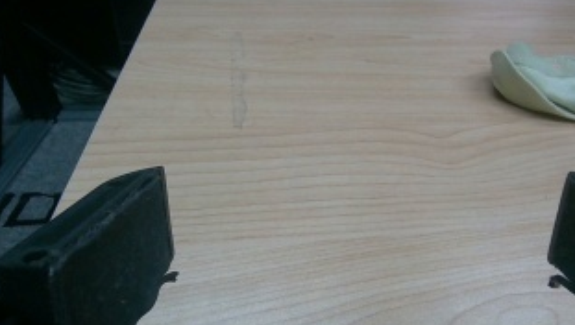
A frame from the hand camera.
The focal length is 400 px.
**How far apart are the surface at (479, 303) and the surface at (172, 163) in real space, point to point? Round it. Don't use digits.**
Sixteen centimetres

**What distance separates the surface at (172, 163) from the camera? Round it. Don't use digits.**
Twenty-two centimetres

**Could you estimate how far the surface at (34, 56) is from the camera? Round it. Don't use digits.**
One hundred seventeen centimetres

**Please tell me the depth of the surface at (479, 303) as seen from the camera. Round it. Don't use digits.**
Fifteen centimetres

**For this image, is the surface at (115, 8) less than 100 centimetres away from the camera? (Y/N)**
N

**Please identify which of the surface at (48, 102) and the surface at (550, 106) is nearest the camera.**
The surface at (550, 106)

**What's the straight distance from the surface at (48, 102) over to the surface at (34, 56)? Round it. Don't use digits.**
Fourteen centimetres

